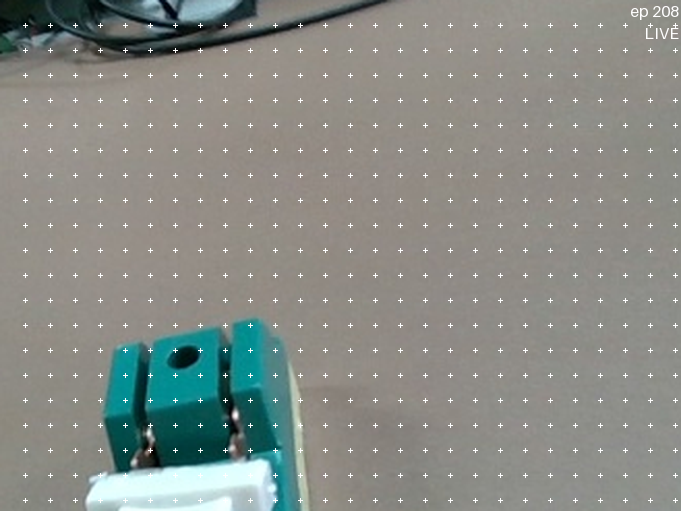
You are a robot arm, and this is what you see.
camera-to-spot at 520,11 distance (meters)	0.472
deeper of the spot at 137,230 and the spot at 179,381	spot at 137,230
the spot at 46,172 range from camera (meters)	0.419
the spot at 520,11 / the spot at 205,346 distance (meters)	0.339
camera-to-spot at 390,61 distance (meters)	0.451
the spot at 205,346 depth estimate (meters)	0.205
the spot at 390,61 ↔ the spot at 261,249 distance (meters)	0.174
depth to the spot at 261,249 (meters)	0.324
